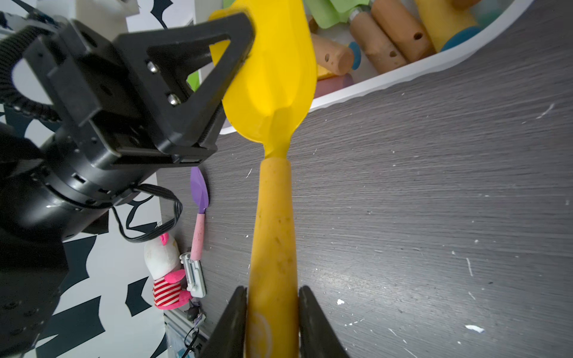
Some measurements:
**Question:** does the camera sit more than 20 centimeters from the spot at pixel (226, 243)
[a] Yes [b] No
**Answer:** a

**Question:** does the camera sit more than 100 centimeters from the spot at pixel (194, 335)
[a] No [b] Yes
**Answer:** a

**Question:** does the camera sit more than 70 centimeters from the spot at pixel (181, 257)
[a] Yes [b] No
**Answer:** b

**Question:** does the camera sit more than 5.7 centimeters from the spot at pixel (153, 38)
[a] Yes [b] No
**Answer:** a

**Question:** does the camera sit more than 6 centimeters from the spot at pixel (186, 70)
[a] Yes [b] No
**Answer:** a

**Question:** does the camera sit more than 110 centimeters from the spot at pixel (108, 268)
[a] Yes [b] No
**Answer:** b

